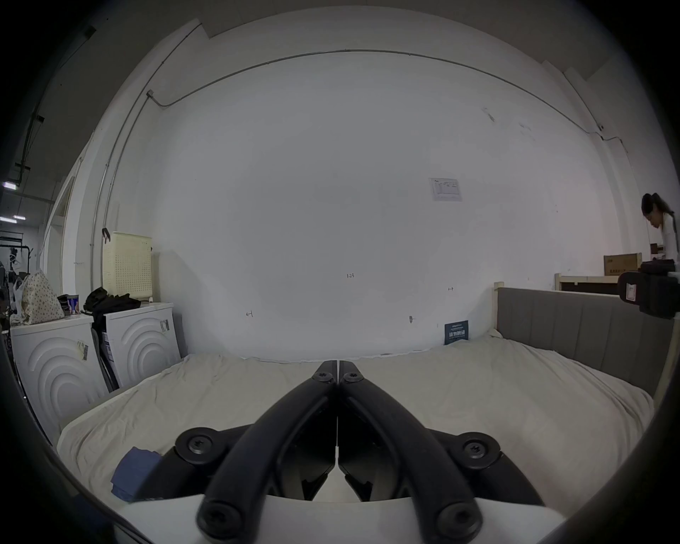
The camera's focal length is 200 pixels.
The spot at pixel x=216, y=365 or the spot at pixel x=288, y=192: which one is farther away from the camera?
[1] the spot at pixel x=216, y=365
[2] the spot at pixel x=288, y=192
2
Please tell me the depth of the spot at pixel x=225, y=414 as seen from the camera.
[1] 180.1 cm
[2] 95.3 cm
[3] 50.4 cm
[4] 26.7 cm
3
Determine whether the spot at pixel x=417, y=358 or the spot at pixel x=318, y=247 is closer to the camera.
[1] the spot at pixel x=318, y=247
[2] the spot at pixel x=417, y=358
2
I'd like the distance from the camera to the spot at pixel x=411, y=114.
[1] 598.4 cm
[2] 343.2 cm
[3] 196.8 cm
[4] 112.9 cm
4
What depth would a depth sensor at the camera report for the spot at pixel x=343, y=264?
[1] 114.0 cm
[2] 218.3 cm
1
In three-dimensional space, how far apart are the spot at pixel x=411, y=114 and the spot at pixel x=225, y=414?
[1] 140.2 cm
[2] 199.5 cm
2
